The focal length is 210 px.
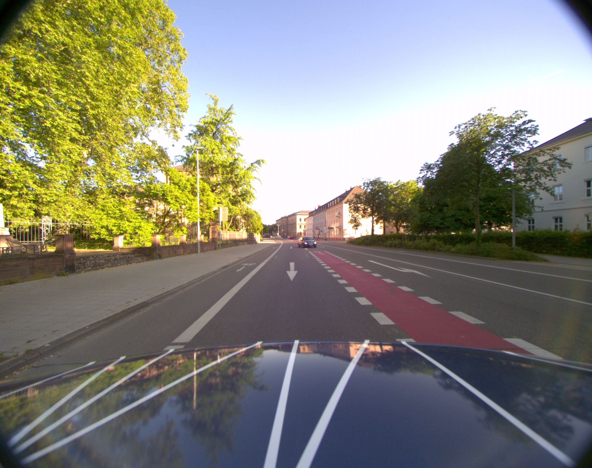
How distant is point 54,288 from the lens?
20.4 feet

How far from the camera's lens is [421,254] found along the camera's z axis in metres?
17.6

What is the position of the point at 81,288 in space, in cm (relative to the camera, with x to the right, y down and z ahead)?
(-648, 158, 625)

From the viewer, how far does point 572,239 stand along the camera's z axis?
44.8ft

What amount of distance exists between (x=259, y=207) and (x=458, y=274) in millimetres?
40530

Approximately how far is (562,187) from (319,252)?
3363 cm

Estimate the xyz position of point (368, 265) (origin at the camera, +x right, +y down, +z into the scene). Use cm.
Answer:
(371, 152, 1083)

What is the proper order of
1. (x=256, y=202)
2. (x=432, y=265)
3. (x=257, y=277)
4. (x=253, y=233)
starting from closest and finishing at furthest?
1. (x=257, y=277)
2. (x=432, y=265)
3. (x=256, y=202)
4. (x=253, y=233)

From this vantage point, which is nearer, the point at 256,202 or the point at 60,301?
the point at 60,301

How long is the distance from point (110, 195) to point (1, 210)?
26462mm

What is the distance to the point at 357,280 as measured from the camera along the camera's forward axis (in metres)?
7.48

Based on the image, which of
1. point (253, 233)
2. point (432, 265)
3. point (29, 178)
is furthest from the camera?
point (253, 233)

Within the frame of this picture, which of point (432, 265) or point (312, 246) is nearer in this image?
point (432, 265)

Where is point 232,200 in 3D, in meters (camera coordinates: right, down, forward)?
(-9.54, -5.28, 30.65)

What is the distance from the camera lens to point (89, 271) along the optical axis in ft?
28.4

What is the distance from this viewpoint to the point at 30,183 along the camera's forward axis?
14824 mm

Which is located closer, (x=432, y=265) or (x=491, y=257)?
(x=432, y=265)

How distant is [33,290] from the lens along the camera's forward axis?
6.03 meters

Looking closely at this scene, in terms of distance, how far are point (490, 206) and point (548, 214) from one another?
1225 cm

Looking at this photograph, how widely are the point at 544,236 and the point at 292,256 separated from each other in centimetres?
1879

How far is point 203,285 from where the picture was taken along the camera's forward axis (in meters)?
7.20

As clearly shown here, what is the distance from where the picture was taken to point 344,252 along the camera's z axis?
1888cm

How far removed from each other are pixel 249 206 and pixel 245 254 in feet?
62.1
